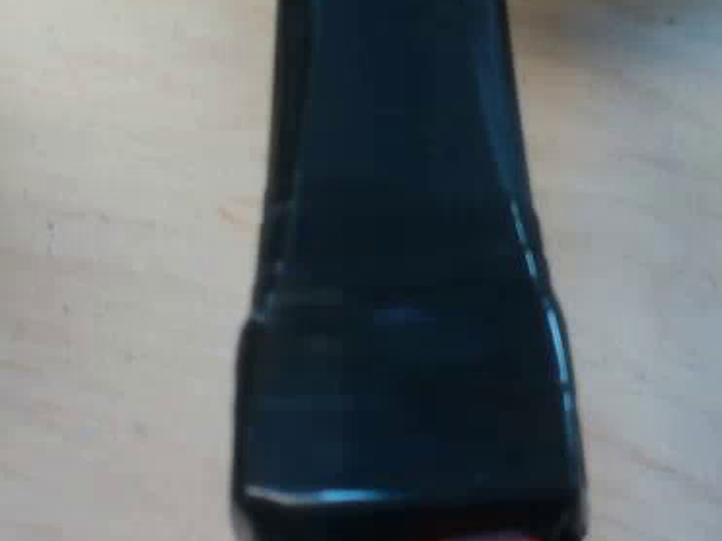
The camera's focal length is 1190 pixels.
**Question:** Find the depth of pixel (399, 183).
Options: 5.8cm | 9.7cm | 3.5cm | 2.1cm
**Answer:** 9.7cm

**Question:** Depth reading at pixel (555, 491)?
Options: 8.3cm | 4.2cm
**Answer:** 8.3cm

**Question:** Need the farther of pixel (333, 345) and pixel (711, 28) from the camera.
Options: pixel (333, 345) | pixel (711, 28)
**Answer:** pixel (711, 28)

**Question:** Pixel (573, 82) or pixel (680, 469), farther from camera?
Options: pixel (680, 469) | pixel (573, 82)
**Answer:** pixel (573, 82)

